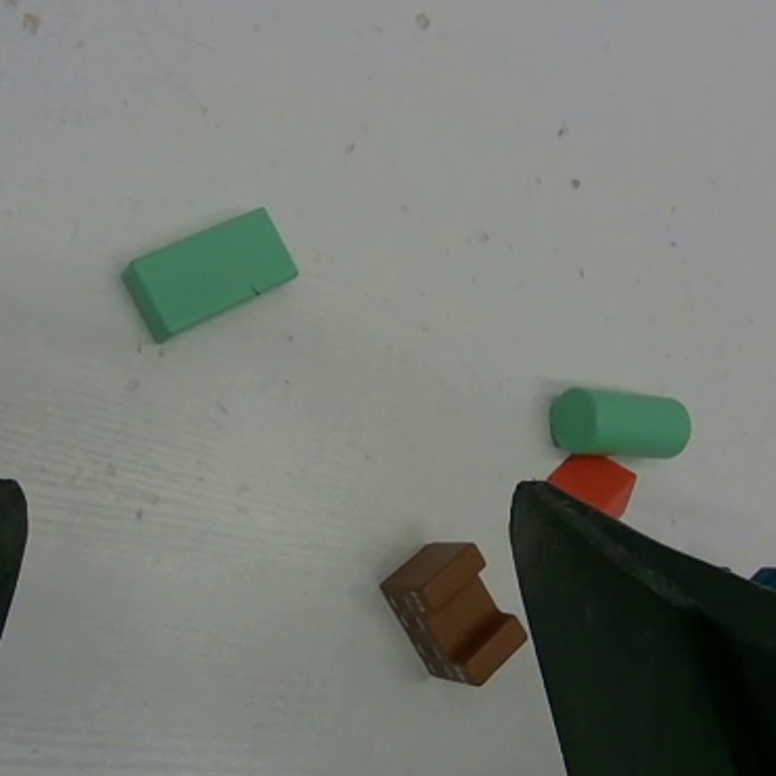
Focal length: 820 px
Query: Cropping away the upper part of the picture bit by bit, which of the brown notched wooden block at x=457, y=628 or the green block at x=183, y=283 is the last to remain?
Result: the brown notched wooden block
Query: If the green block at x=183, y=283 got shoved away from the brown notched wooden block at x=457, y=628, would it move to the right from the camera's view?
Result: no
Query: Does the green block at x=183, y=283 appear somewhere other than left of the photo's centre?
Result: no
